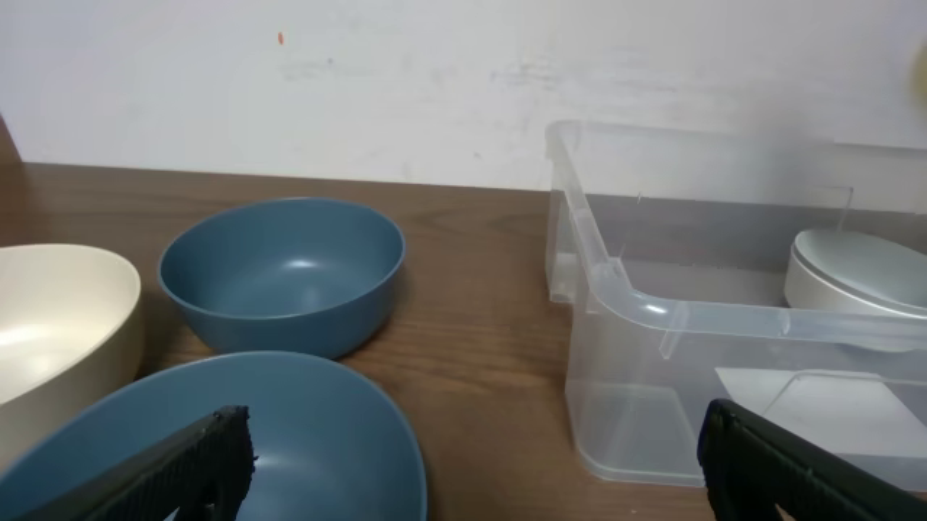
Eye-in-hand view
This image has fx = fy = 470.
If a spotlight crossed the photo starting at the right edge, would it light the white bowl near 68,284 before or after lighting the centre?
after
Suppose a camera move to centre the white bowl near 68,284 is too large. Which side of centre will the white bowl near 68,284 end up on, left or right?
right
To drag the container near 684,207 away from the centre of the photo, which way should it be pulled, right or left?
right
